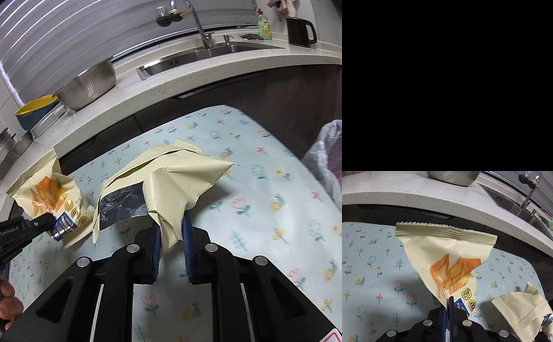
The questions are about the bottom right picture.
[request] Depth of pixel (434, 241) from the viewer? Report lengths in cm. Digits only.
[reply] 9.9
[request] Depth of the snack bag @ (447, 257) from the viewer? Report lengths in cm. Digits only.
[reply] 10.7
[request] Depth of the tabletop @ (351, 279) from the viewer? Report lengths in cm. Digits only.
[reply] 15.4
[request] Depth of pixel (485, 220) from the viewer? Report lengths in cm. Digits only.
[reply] 31.9
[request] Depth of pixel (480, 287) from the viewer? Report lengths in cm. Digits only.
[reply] 21.4
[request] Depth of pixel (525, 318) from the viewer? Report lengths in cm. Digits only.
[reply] 12.5
